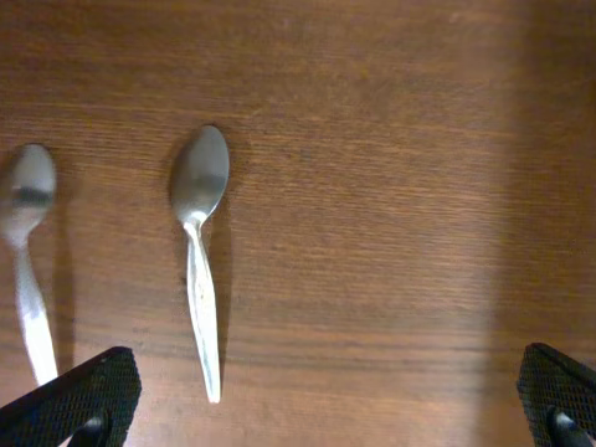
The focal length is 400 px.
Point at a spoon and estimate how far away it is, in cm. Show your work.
Position in the image: (25, 196)
Opposite edges: (25, 145), (27, 348)
Span in pixels = √((27 - 25)² + (348 - 145)²) = 203 px
Physical span ≈ 9.8 cm
Distance from the camera = focal length · physical span / span in pixels = 400 · 9.8 / 203 = 19.3 cm
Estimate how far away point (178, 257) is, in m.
0.19
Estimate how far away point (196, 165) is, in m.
0.18
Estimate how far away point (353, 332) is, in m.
0.20
